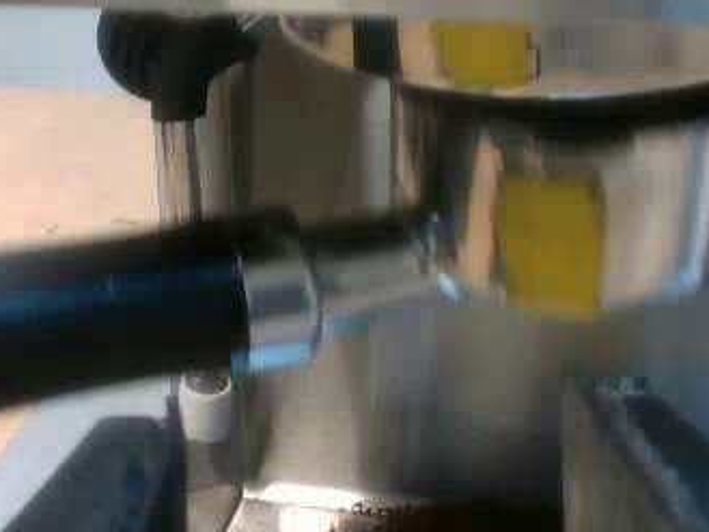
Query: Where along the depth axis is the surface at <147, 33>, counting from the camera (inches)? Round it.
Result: The depth is 11 in.
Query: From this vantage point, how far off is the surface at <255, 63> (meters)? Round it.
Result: Looks like 0.28 m.
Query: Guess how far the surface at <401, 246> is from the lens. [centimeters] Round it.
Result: That's 22 cm.
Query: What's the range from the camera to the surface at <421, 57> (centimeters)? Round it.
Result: The surface at <421, 57> sits about 17 cm away.
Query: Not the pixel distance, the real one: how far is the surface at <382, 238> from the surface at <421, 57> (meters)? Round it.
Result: Best guess: 0.05 m.
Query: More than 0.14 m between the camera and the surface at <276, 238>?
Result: Yes.
